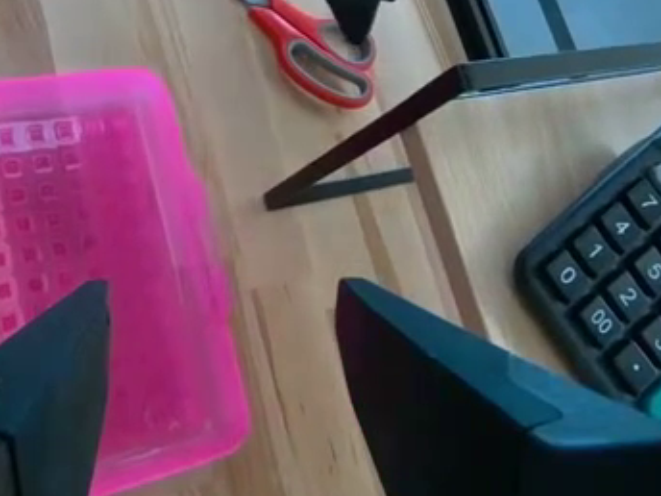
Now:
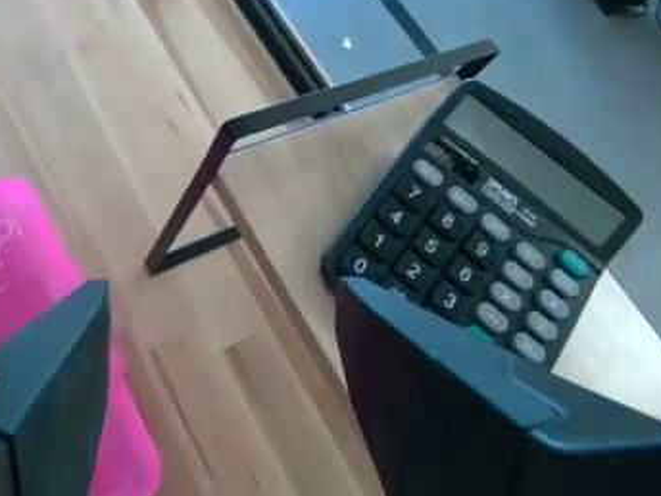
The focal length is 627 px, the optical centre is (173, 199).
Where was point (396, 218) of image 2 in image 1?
[621, 228]
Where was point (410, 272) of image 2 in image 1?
[624, 297]
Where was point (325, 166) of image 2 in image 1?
[536, 144]
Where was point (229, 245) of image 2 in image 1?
[357, 195]
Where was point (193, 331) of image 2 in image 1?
[300, 282]
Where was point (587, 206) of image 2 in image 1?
out of view
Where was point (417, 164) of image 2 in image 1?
[660, 169]
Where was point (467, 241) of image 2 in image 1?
out of view
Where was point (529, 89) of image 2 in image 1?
hidden
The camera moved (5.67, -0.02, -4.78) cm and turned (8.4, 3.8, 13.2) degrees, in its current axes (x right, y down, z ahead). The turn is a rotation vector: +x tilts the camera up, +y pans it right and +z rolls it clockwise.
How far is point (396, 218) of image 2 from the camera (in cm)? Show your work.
Same point in image 1: (621, 228)
Lens distortion: small
Without the rotation = (621, 228) rotated by (-8.4, -3.8, -13.2) degrees = (569, 222)
Parallax in x = 569 - 396 = 173 px
Pixels from centre = 569 - 173 = 396 px
Depth = (focal length * move right - pixels from centre * move ahead) / parallax = (627 * 5.67 - 396 * (-4.78)) / 173 = (3555.09 - (-1892.88)) / 173 = 5447.97 / 173 = 31.5 cm
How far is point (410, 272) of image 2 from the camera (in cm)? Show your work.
Same point in image 1: (624, 297)
Lens distortion: small
Without the rotation = (624, 297) rotated by (-8.4, -3.8, -13.2) degrees = (593, 286)
Parallax in x = 593 - 410 = 183 px
Pixels from centre = 593 - 173 = 420 px
Depth = (focal length * move right - pixels from centre * move ahead) / parallax = (627 * 5.67 - 420 * (-4.78)) / 183 = (3555.09 - (-2007.6)) / 183 = 5562.69 / 183 = 30.4 cm
